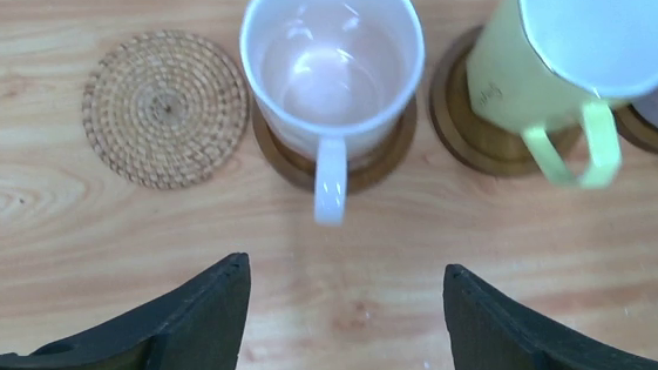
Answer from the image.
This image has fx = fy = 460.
In a swap of the white cup near (333, 54) and the yellow cup near (594, 26), is the white cup near (333, 54)'s trip across the image toward the left or right?
Options: right | left
-> right
If the white cup near (333, 54) shifted slightly left in the frame, would the horizontal distance between the white cup near (333, 54) and the yellow cup near (594, 26) shrink?
Options: yes | no
-> no
To blur out the brown coaster near (167, 96) for privacy, which half of the image can stay sharp, left or right?
Options: right | left
-> right
